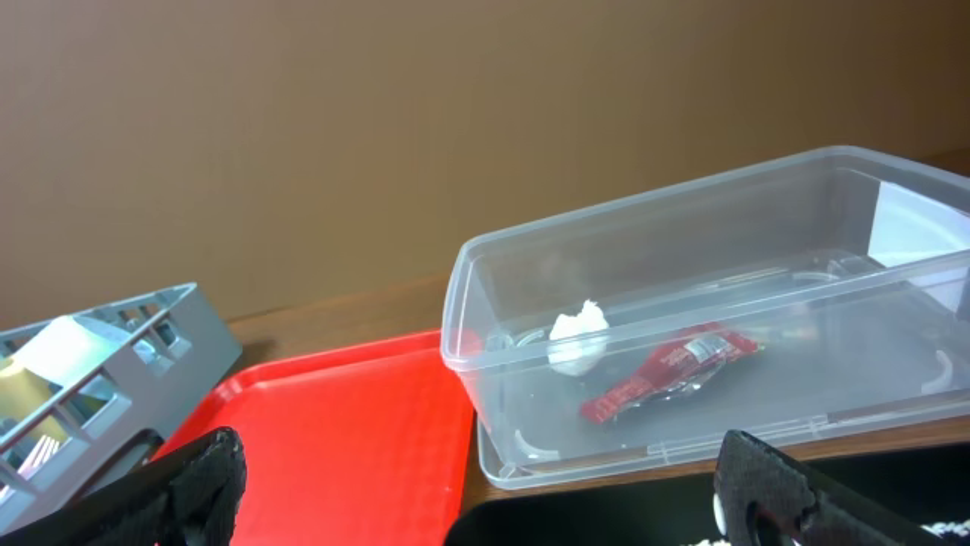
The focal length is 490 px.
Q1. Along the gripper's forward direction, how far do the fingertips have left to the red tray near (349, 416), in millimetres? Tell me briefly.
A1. 264 mm.

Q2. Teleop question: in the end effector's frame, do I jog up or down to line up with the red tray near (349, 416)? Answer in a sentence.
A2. It's down.

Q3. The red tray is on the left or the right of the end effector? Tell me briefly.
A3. Left, I think.

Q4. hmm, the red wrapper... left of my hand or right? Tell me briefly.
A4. Right, as far as I can tell.

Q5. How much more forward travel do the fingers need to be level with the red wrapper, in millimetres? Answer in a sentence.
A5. That'd be 211 mm.

